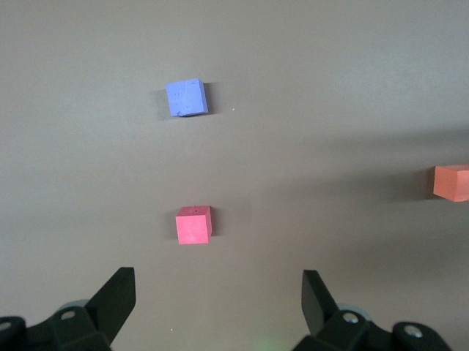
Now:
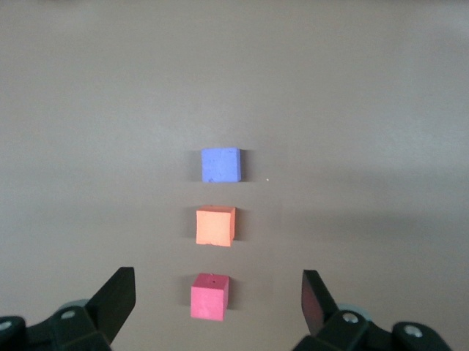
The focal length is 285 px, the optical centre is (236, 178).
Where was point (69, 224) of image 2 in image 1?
[48, 179]
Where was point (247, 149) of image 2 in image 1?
[210, 82]
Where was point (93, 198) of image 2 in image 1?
[67, 151]
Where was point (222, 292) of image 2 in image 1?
[204, 217]
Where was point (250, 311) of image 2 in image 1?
[234, 234]
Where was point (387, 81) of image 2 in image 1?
out of view
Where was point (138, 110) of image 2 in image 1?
[96, 56]
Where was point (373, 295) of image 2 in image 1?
[340, 202]
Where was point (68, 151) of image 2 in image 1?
[32, 107]
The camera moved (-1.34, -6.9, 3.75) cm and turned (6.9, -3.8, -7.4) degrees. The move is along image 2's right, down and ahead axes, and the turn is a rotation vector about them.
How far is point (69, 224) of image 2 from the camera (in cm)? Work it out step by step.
Match in image 1: (48, 179)
Lens distortion: small
Corrected for the turn = (48, 179) rotated by (-6.9, 3.8, 7.4) degrees = (73, 190)
Shift in y = 190 - 224 = -34 px
Pixels from centre = 190 - 178 = 12 px
Depth = (focal length * move down - pixels from centre * move ahead) / shift = (285 * (-6.9) - 12 * 3.75) / (-34) = (-1966.5 - 45) / (-34) = -2011.5 / (-34) = 59.2 cm
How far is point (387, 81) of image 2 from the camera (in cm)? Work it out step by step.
Match in image 1: out of view, so can't triangulate
Estimated depth ~ 49.7 cm
